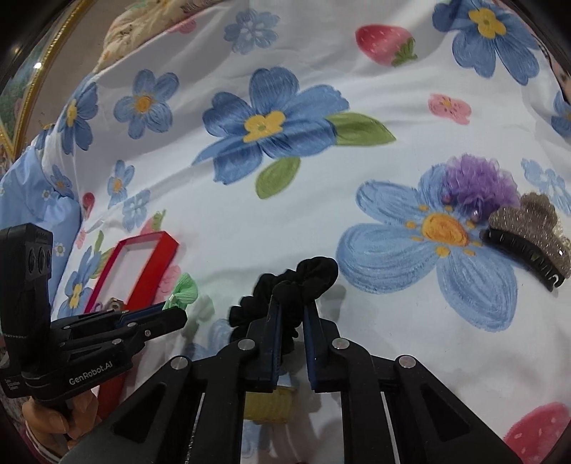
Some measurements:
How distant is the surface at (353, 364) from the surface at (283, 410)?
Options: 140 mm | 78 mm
78 mm
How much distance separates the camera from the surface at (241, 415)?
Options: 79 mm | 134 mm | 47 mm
47 mm
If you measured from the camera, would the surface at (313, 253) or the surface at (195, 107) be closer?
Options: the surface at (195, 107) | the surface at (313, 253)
the surface at (313, 253)
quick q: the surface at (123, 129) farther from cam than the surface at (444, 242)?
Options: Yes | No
Yes
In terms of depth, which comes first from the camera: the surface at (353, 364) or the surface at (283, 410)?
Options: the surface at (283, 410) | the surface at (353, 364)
the surface at (353, 364)
